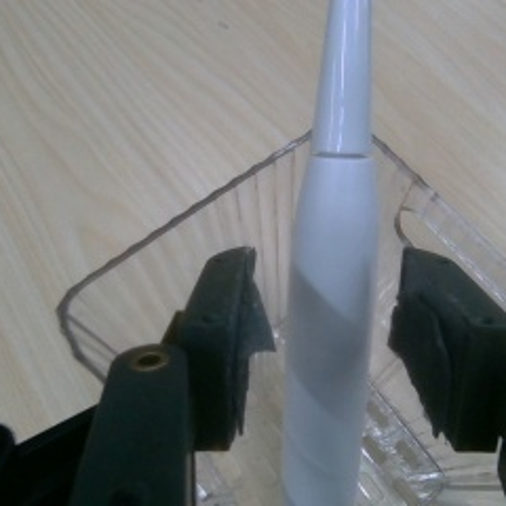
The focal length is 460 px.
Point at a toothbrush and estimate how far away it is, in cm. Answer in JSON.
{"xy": [336, 222], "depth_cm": 9.0}
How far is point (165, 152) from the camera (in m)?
0.264
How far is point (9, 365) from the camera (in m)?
0.204
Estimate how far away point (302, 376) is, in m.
0.106
